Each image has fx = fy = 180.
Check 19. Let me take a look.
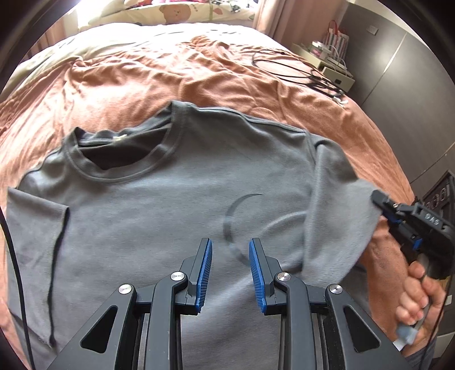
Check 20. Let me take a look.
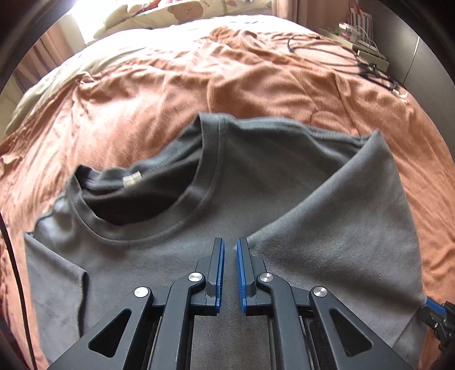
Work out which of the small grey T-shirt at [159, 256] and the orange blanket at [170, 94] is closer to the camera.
The small grey T-shirt
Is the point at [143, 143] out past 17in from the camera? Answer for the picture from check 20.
Nope
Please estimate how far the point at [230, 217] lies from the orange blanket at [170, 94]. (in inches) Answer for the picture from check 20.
Roughly 7.5in
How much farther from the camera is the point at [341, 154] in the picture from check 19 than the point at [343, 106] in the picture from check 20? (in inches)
3.5in
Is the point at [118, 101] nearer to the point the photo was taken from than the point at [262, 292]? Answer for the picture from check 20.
Nope
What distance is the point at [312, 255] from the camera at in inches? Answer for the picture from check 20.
Roughly 4.8in
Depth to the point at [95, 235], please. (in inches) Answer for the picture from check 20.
Roughly 5.9in
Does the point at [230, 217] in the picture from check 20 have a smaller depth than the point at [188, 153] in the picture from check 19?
Yep
